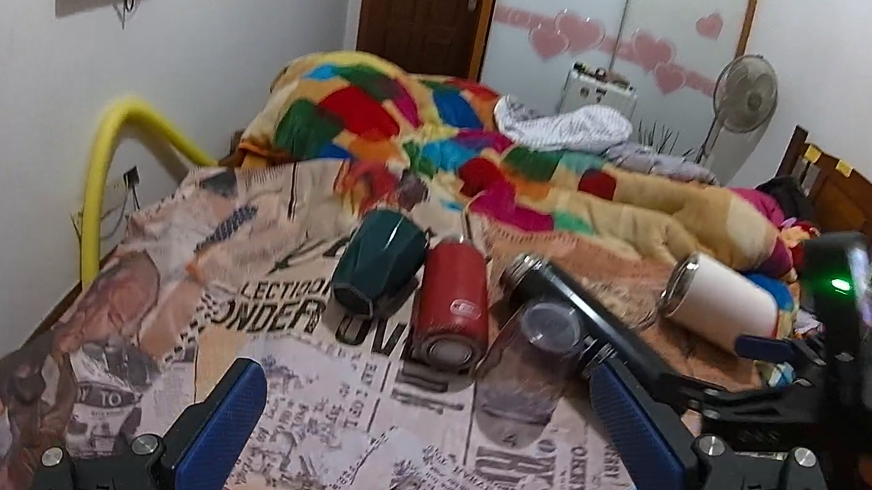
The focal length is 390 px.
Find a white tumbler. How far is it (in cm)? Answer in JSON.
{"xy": [722, 304], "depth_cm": 32.6}
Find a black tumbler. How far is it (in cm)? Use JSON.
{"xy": [555, 288], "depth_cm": 31.5}
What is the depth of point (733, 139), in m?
1.65
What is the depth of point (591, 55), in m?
1.81
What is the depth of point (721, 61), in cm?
157.5
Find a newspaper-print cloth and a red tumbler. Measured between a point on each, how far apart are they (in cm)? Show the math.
Newspaper-print cloth: pixel (314, 452), depth ≈ 24.6 cm
Red tumbler: pixel (452, 310), depth ≈ 29.4 cm
Difference in the image plane ≈ 14.2 cm
Depth difference = 29.4 - 24.6 = 4.8 cm
Total distance = √(difference in the image plane² + depth difference²) = √(14.2² + 4.8²) = 15.0 cm
